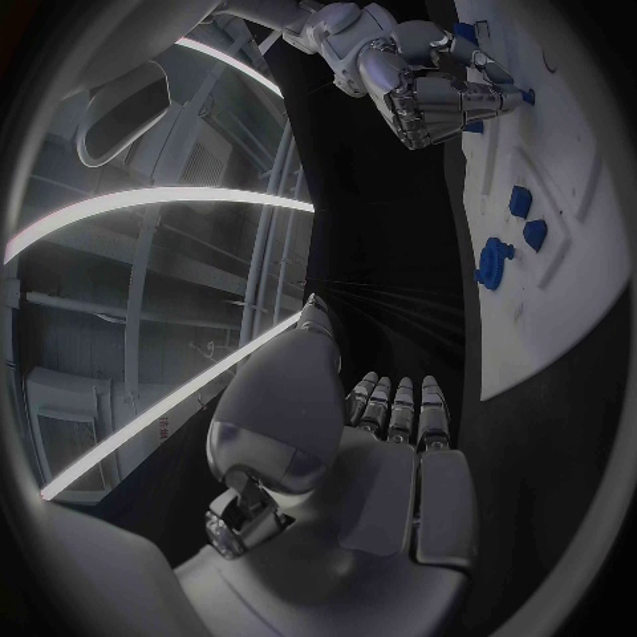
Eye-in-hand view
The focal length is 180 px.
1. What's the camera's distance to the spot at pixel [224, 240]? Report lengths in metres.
Maybe 2.10 m.
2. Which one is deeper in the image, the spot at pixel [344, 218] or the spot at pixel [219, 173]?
The spot at pixel [219, 173] is more distant.
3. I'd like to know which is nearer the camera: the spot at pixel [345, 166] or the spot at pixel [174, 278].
The spot at pixel [345, 166], by the look of it.
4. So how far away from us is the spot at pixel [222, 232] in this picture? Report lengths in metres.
2.06 m, roughly.
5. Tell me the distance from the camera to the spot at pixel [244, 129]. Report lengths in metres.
About 1.92 m from the camera.
